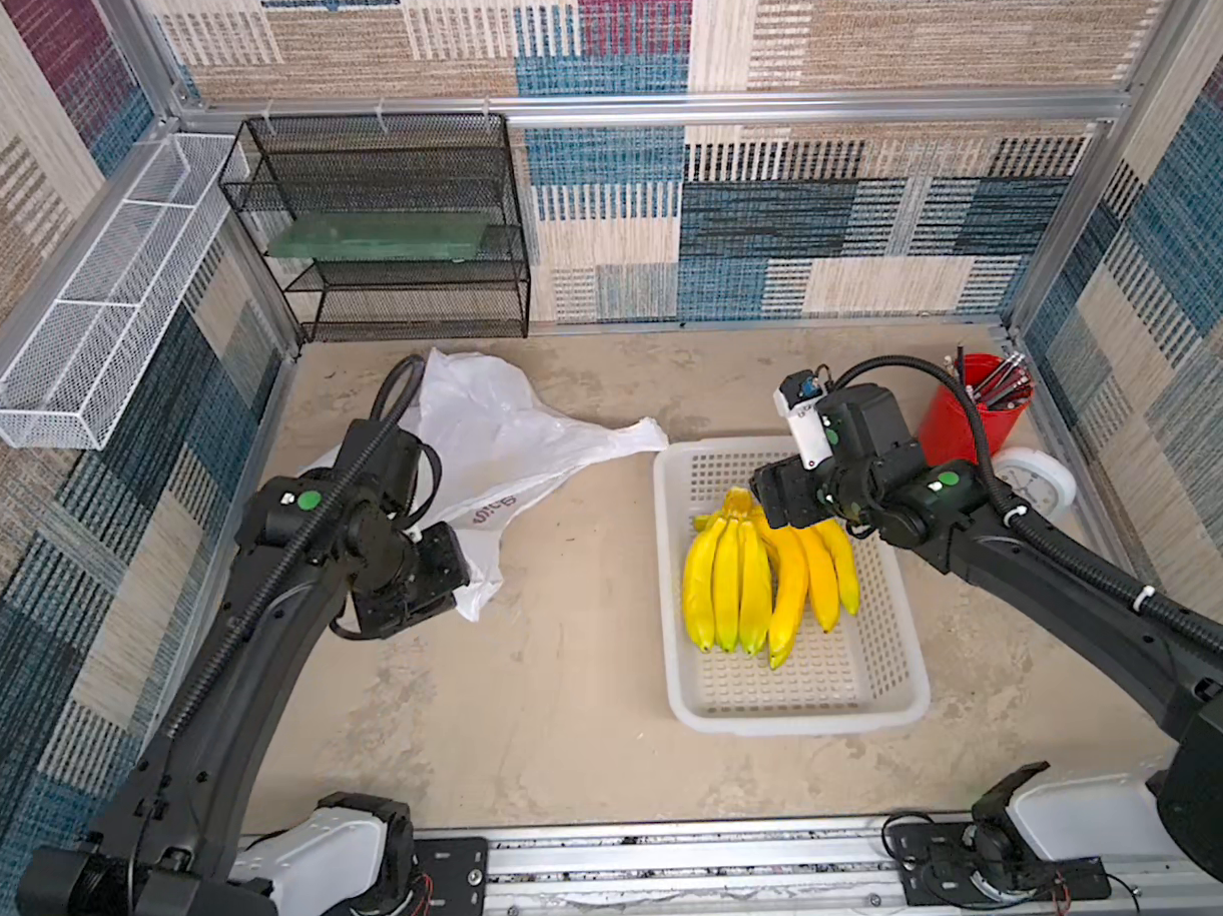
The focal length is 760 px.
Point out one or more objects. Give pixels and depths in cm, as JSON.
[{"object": "green board on shelf", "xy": [311, 237], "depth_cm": 100.6}, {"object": "black wire mesh shelf", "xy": [407, 225], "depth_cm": 106.0}, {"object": "white wire mesh tray", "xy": [136, 302], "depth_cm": 72.4}]
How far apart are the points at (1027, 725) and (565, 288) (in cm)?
85.3
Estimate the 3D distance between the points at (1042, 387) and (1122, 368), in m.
0.178
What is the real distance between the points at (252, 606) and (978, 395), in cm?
89.6
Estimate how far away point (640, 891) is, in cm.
74.7
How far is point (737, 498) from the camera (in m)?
0.879
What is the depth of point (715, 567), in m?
0.905
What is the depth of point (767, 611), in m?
0.852
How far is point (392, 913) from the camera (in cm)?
72.2
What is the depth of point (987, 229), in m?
1.150
